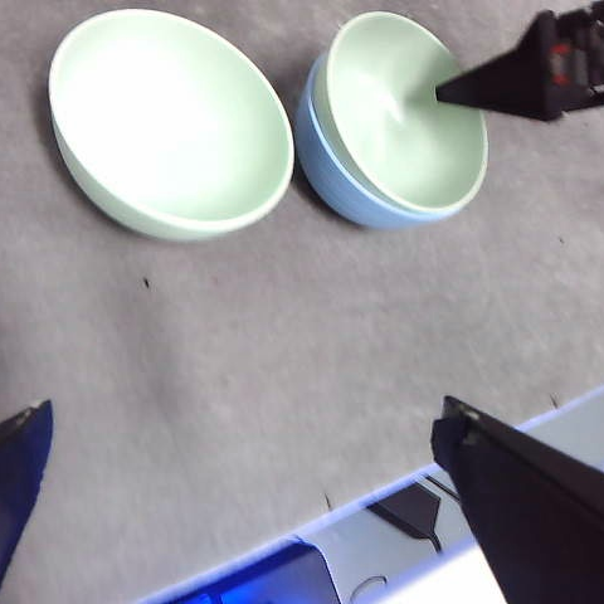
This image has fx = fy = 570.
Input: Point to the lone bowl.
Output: (170, 120)
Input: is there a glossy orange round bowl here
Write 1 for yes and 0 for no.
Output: 0
